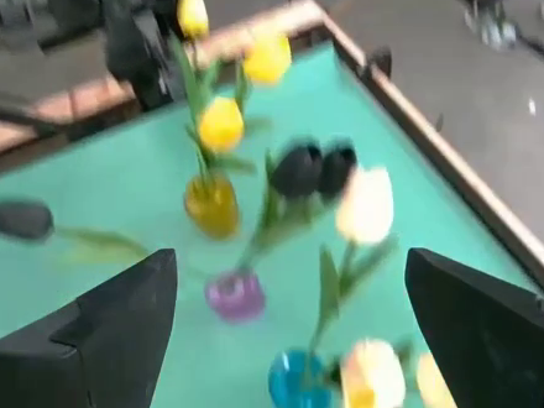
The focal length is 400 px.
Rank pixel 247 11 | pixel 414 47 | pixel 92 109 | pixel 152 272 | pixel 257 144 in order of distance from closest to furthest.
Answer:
pixel 152 272 < pixel 257 144 < pixel 92 109 < pixel 414 47 < pixel 247 11

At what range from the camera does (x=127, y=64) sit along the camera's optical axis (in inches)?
25.50

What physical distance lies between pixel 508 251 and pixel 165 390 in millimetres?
479

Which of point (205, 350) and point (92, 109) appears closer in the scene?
point (205, 350)

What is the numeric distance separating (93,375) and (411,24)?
2.377 meters

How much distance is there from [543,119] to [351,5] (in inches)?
46.46

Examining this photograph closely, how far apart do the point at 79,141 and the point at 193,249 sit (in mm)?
339

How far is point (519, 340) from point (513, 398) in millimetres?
11

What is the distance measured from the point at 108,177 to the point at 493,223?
2.014 ft

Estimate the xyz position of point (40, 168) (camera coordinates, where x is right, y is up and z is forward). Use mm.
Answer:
(-428, 65, 725)

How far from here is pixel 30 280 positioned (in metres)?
0.609

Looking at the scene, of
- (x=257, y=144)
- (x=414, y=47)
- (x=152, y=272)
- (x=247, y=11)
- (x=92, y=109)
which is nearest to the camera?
(x=152, y=272)

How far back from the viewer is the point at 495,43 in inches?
76.29

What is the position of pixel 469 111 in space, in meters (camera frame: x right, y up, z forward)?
(0.853, 0.400, 1.743)

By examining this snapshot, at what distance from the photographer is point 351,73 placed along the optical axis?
2.472 feet

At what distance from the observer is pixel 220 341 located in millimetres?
523

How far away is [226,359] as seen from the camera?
51.1 cm

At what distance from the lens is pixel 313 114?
2.342ft

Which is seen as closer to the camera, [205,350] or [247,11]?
[205,350]

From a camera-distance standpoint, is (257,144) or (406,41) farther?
(406,41)

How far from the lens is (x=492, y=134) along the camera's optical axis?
166.5 cm

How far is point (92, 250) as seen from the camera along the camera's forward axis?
2.031ft

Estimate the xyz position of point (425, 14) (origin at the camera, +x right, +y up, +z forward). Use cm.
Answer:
(81.9, 101.3, 212.7)
